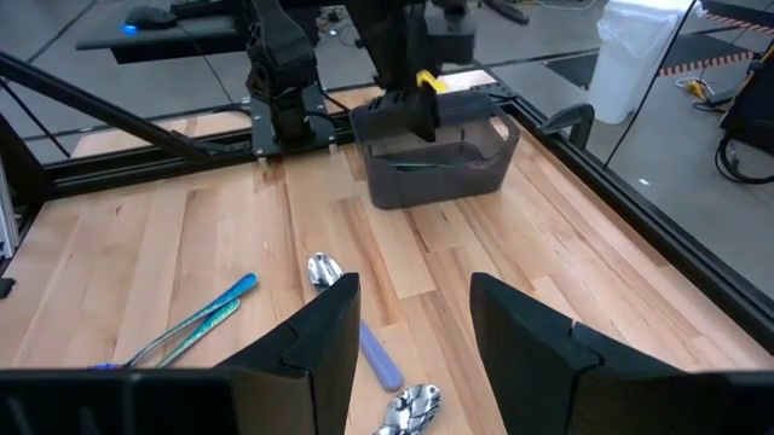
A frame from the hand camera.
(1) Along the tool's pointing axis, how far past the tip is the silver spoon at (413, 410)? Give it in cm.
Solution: Approx. 13.7 centimetres.
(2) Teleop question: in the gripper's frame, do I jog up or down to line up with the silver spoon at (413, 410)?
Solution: The gripper should go down.
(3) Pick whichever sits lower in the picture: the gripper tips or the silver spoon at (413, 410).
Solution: The silver spoon at (413, 410) is lower in the picture.
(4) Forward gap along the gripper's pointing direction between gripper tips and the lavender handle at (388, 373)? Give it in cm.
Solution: Looks like 17.5 centimetres.
